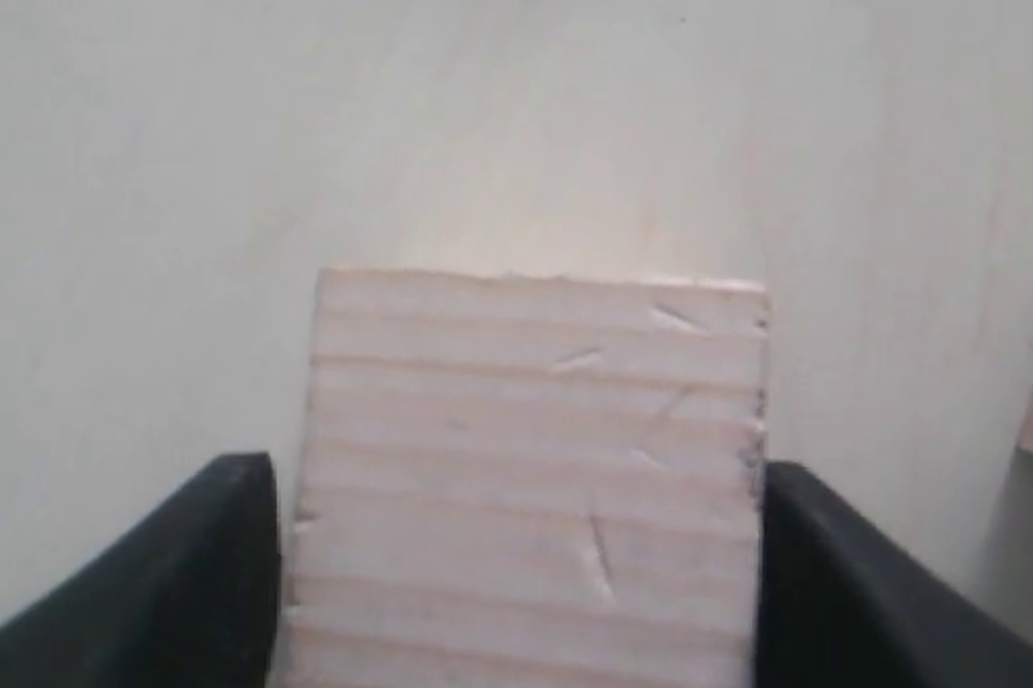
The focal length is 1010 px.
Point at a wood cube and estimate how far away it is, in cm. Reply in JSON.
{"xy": [527, 523], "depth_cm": 10.7}
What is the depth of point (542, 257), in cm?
16.0
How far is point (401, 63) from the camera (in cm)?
16.6
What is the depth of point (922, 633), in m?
0.081
